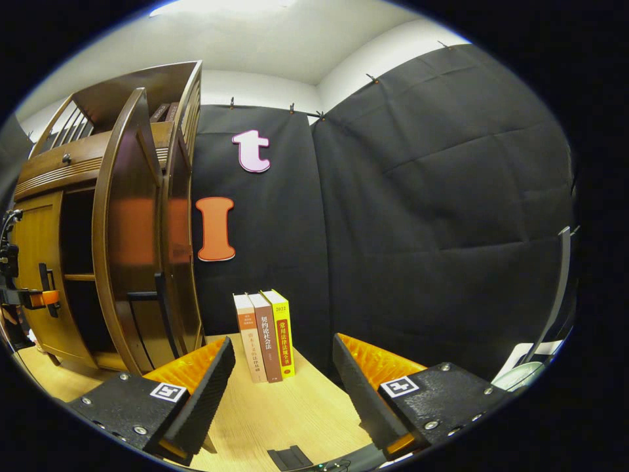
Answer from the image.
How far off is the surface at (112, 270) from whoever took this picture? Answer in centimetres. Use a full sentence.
The camera is separated from the surface at (112, 270) by 9.5cm.
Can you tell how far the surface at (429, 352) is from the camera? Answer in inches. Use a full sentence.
The surface at (429, 352) appears at a camera distance of 23.9in.
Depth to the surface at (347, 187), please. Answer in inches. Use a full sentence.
Seen from the camera, the surface at (347, 187) lies at a depth of 42.2in.
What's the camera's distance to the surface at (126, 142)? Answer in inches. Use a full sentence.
The camera sees the surface at (126, 142) at a depth of 4.2in.
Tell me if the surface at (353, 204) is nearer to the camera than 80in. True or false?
True
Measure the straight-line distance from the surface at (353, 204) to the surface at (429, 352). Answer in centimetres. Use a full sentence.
From the surface at (353, 204) to the surface at (429, 352) it is 84.6cm.
